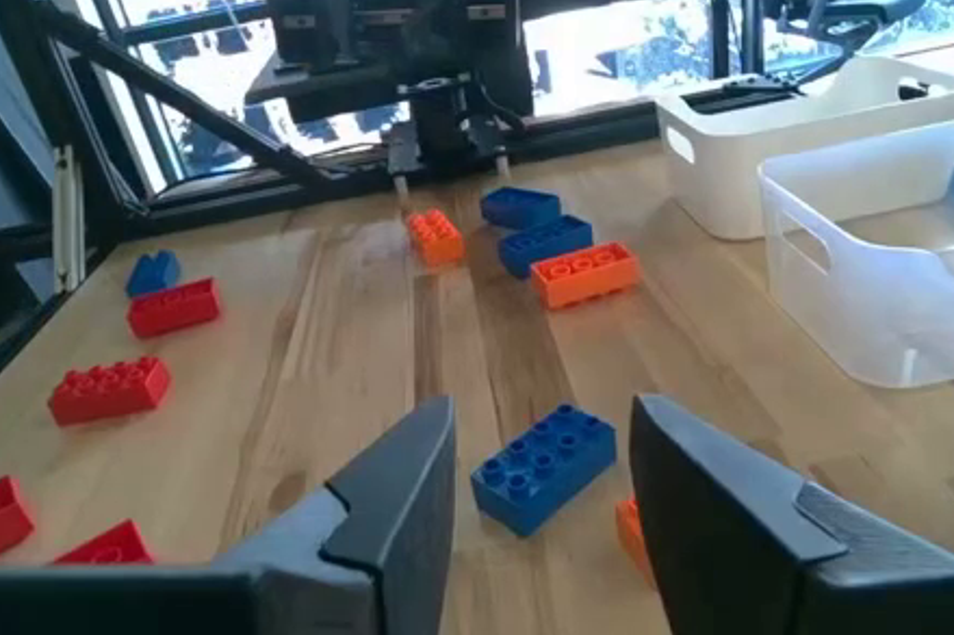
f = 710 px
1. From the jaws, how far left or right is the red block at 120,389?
Left by 9.3 in
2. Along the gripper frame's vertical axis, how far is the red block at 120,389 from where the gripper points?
Down by 5.7 in
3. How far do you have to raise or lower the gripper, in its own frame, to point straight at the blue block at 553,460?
Down by 4.6 in
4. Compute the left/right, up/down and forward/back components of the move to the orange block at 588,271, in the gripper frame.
Right by 2.2 in, down by 3.4 in, forward by 13.5 in
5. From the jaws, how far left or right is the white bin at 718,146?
Right by 5.8 in
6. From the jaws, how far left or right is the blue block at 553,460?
Right by 0.7 in
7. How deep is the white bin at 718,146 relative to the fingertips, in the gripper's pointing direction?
15.3 in
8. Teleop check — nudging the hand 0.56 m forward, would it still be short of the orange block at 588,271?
No
